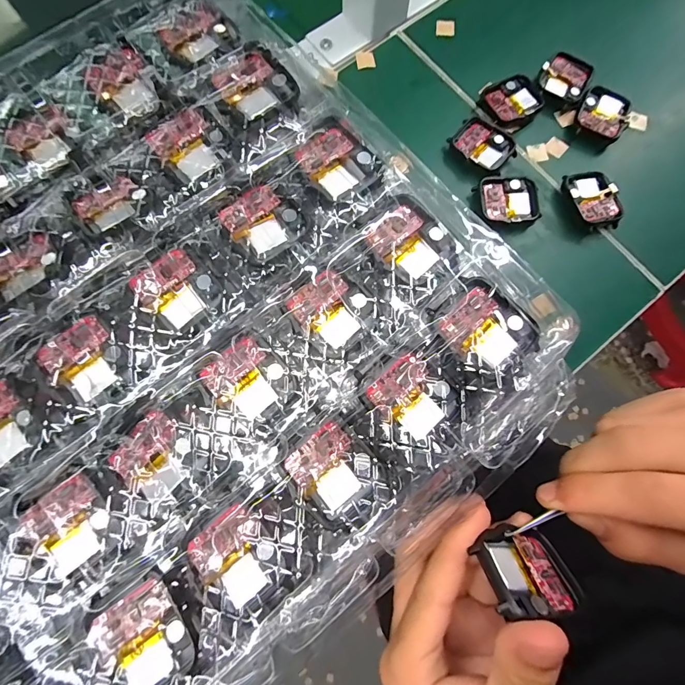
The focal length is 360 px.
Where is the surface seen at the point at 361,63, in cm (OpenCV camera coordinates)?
(1.6, -23.2, 30.3)

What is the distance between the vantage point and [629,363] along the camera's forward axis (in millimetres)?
1035

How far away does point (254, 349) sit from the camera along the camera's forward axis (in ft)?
0.573

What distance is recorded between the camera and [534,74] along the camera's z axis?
0.292 metres

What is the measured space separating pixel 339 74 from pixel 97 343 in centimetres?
28.3

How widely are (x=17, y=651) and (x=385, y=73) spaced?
0.414m

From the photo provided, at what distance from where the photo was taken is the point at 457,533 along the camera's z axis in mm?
166

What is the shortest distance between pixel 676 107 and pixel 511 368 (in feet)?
1.016

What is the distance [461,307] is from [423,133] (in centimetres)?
19.2

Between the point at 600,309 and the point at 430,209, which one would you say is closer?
the point at 430,209

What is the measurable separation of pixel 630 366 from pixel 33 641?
1299 mm

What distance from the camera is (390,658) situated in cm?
16.5

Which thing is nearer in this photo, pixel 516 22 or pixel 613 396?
pixel 516 22

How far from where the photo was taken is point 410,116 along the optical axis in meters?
0.295

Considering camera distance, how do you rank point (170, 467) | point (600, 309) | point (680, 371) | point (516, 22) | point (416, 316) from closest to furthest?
point (170, 467) < point (416, 316) < point (600, 309) < point (516, 22) < point (680, 371)

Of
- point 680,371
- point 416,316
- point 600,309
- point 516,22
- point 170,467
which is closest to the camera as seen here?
point 170,467

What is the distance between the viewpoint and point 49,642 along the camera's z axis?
145mm

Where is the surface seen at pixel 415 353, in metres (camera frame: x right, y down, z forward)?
(0.034, 0.005, 0.170)

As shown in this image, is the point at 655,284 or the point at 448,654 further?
the point at 655,284

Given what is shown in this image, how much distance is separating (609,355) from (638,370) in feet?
0.300

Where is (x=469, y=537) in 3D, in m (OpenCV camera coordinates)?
(0.057, 0.088, 0.164)

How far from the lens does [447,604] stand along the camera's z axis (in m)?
0.162

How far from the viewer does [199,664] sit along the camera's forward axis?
0.467ft
